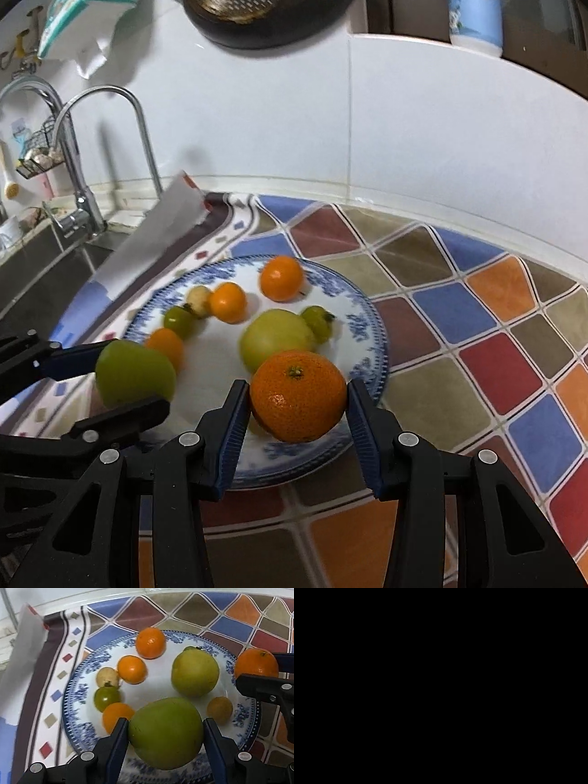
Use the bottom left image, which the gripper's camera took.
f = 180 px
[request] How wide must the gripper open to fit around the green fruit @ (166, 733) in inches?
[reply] Just about 1.7 inches.
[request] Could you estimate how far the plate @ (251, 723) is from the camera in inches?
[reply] It's 6.3 inches away.
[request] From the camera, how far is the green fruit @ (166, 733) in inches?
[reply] Depth: 3.6 inches.
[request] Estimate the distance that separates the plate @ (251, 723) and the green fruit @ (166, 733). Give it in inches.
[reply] roughly 4.3 inches
